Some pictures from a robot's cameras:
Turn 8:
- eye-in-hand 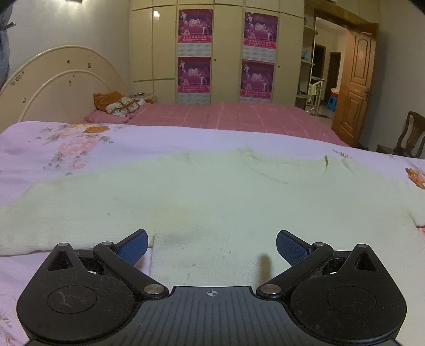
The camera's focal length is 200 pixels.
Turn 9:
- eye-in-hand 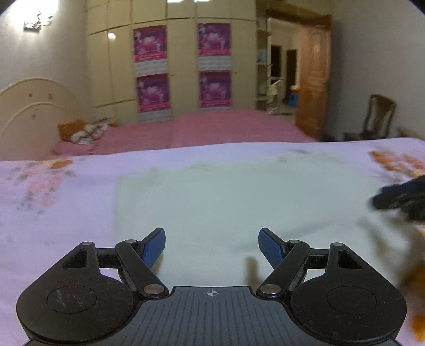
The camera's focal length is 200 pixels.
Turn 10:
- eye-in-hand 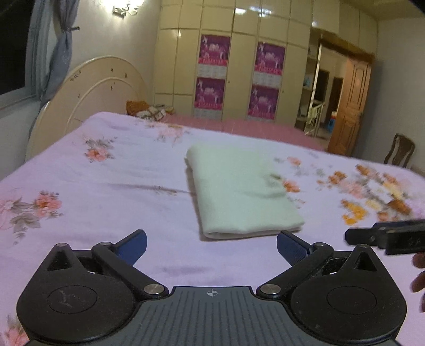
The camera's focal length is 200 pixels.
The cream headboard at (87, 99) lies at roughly 108 centimetres from the camera.
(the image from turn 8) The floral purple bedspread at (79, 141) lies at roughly 30 centimetres from the camera.
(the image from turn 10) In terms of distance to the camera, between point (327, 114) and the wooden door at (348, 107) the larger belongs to point (327, 114).
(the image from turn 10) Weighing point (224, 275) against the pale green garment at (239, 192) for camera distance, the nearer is point (224, 275).
